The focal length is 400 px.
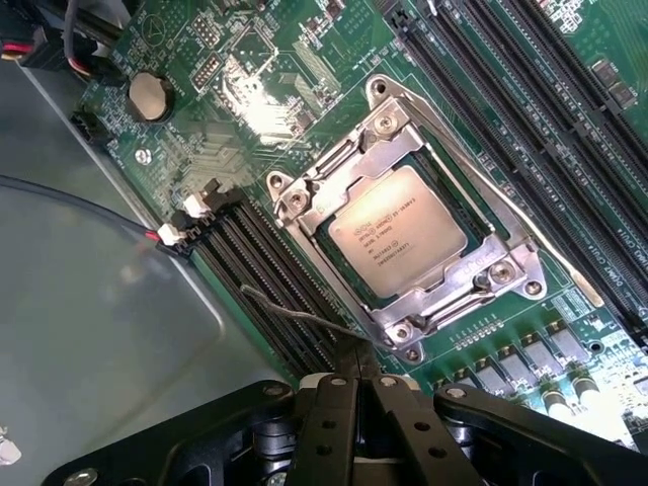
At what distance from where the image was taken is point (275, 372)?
20.1 cm

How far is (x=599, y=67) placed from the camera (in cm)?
12.6

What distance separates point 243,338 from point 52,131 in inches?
5.20

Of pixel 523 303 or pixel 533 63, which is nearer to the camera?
pixel 533 63

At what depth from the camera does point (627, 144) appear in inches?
5.05

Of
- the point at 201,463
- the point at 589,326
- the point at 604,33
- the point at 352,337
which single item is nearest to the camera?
the point at 201,463

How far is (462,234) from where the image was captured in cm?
14.8

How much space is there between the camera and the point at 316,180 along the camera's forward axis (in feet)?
0.532

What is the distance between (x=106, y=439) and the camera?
0.127 m

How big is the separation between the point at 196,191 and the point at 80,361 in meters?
0.088

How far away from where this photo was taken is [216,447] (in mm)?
86

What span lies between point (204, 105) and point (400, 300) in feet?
0.392

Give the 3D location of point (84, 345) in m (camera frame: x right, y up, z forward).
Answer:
(-0.084, -0.034, 0.138)

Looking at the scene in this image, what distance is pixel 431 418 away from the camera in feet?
0.287

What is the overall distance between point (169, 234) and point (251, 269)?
0.040m

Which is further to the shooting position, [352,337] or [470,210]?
[352,337]

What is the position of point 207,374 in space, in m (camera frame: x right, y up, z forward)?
(-0.050, -0.055, 0.171)
